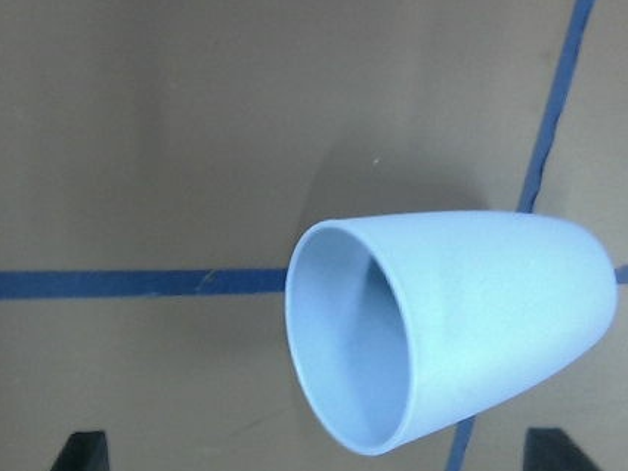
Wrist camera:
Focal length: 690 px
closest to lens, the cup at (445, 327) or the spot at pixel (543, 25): The cup at (445, 327).
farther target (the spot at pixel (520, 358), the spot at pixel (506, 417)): The spot at pixel (506, 417).
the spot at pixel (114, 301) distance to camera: 23.4 centimeters.
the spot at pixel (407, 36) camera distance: 25.3 centimeters.
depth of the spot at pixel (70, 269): 22.5 centimeters.
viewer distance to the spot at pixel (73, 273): 22.5 centimeters.
